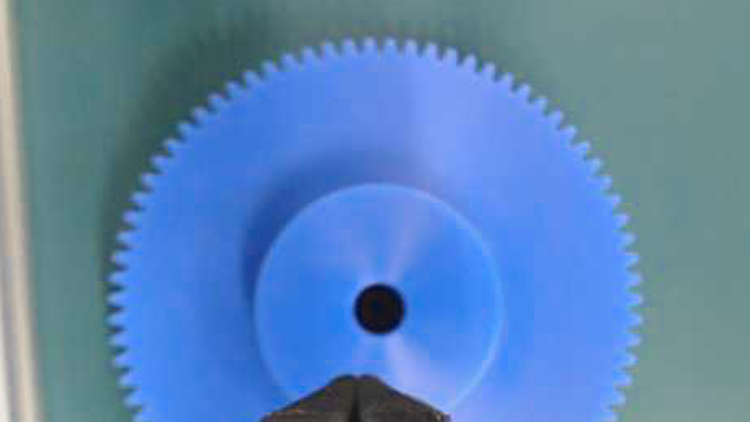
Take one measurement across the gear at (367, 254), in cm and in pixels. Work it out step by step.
True size ≈ 12.0 cm
Opposite edges: (122, 248), (634, 261)
Size in the image = √((634 − 122)² + (261 − 248)²) = 512 px
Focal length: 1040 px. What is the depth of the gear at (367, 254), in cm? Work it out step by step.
Distance from the camera = focal length × true size ÷ size in the image = 1040 × 12.0 ÷ 512 = 24.4 cm
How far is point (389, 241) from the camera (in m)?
0.235
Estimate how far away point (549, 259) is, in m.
0.245
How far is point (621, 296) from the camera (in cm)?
24.6
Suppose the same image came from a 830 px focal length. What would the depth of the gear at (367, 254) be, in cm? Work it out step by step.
Distance from the camera = focal length × true size ÷ size in the image = 830 × 12.0 ÷ 512 = 19.5 cm
